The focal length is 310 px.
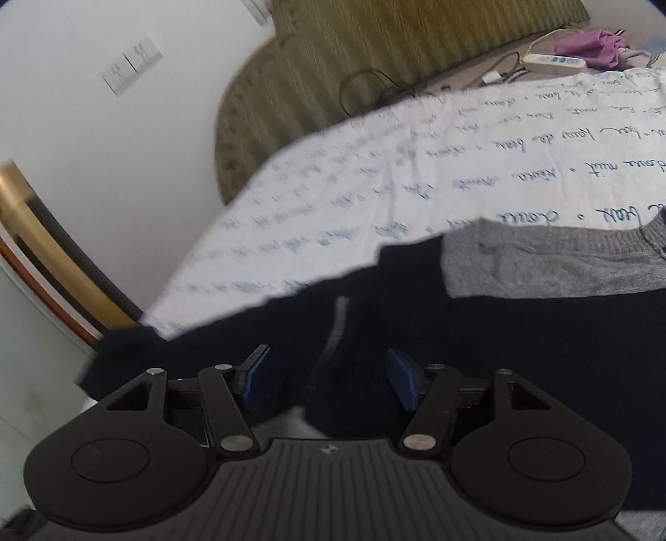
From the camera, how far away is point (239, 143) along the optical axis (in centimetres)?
75.7

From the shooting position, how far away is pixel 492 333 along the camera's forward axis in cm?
14.0

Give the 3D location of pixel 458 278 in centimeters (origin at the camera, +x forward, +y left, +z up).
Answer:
(18.9, -8.3, 0.0)

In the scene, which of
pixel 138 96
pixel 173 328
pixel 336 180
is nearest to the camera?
pixel 173 328

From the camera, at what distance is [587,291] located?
13.1 centimetres

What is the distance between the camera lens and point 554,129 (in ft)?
0.803

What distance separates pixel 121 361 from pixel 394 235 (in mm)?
315

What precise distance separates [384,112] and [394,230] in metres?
0.364

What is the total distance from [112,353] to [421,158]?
42.0 cm

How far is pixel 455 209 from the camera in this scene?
249 mm

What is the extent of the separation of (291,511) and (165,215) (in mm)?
919

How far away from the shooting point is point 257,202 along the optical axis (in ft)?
1.670

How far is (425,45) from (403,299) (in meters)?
0.960

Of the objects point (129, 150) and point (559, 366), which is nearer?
point (559, 366)

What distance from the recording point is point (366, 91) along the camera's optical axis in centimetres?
77.6

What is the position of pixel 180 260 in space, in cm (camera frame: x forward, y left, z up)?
(86.9, 44.9, 5.4)

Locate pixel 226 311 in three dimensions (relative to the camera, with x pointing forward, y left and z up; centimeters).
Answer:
(31.3, 10.8, -3.5)

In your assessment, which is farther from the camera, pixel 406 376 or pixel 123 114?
pixel 123 114

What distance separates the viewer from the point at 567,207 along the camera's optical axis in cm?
18.0

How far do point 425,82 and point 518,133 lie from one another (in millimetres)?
703

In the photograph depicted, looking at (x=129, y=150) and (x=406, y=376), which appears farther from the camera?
(x=129, y=150)

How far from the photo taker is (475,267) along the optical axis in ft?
0.613

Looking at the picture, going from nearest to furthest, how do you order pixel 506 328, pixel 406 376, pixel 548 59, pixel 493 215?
pixel 406 376, pixel 506 328, pixel 493 215, pixel 548 59
